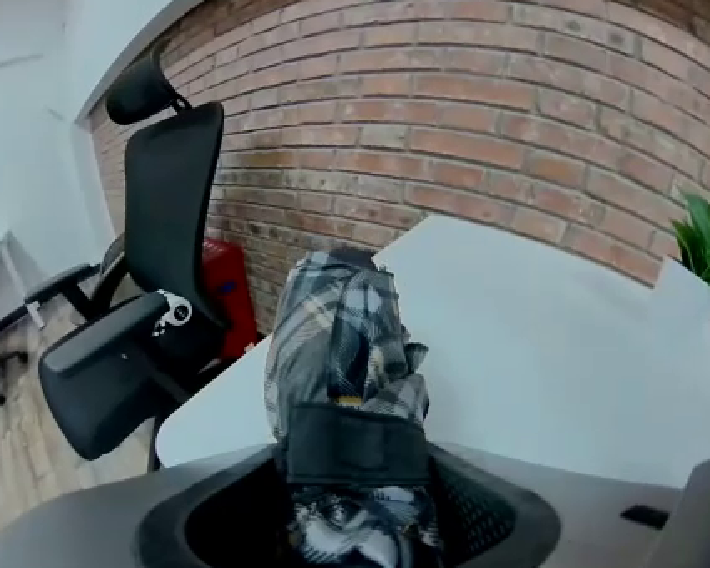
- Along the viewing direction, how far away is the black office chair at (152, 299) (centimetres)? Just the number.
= 40.9
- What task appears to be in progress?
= Handling a piece of plaid fabric
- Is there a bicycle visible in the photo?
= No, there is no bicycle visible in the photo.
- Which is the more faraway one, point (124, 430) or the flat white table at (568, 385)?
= point (124, 430)
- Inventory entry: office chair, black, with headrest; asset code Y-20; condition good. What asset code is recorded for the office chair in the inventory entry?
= Y-20
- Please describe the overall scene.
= The photo shows an indoor space with a brick wall, a white table and a black office chair with a headrest. A bundle of plaid cloth is in the center foreground, at the camera-mounted device. A red object stands behind the chair, and green leaves are visible at the right edge.
